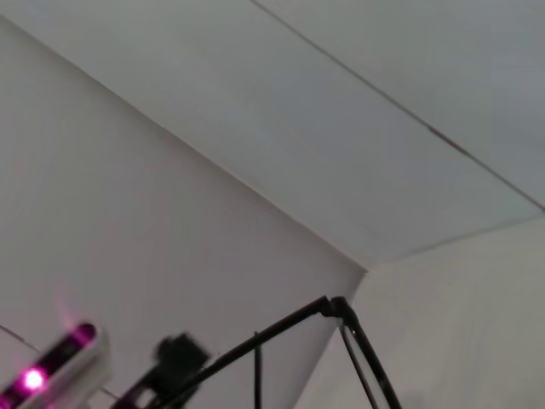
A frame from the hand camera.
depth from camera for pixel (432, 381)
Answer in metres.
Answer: 0.436 metres
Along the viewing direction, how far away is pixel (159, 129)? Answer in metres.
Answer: 0.669 metres
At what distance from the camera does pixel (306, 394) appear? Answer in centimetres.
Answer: 64.6 centimetres
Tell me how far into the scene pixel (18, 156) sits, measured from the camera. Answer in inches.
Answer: 24.5 inches
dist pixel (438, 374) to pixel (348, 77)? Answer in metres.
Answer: 0.266 metres
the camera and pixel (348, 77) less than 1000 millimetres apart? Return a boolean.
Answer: true
